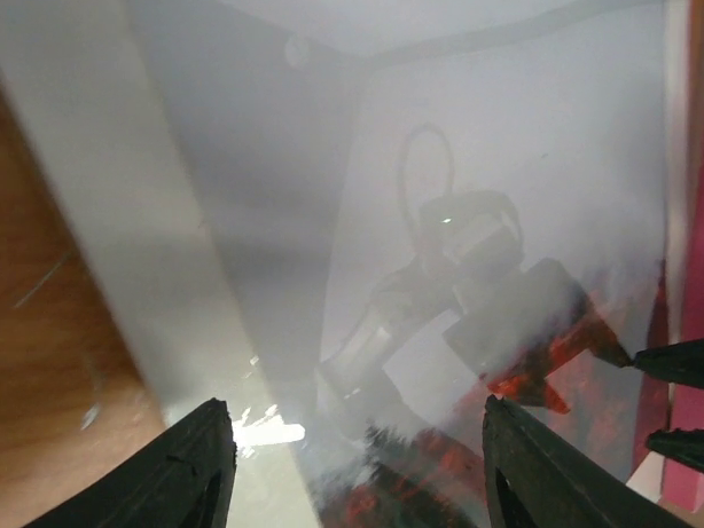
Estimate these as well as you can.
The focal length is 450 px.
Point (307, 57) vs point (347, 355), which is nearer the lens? point (307, 57)
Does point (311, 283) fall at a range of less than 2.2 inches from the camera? no
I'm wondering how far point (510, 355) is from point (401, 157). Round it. 4 inches
